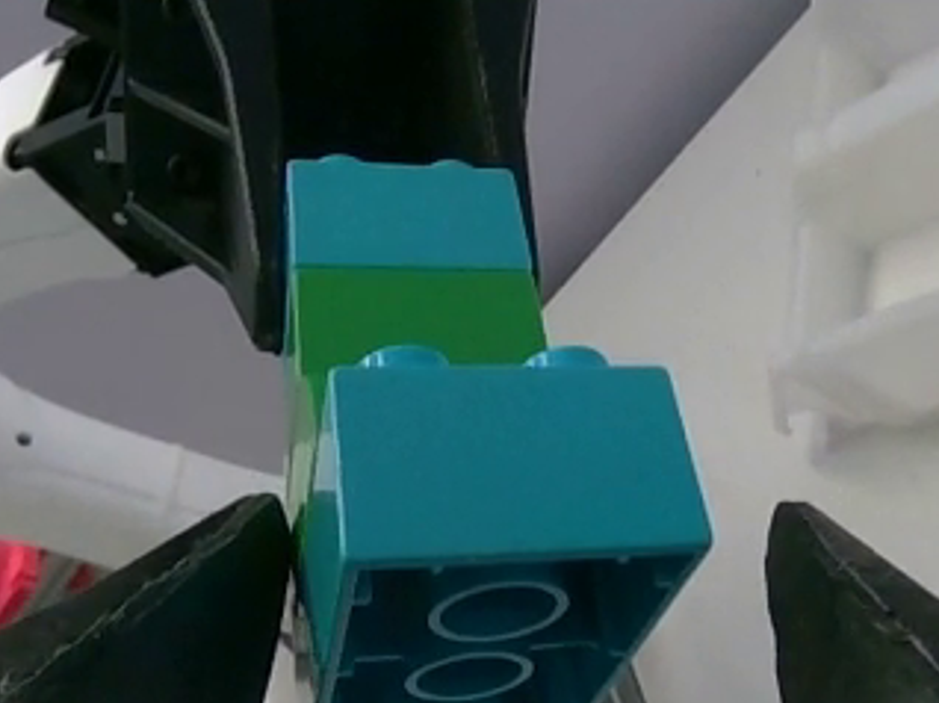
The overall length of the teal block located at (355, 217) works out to 3 centimetres.
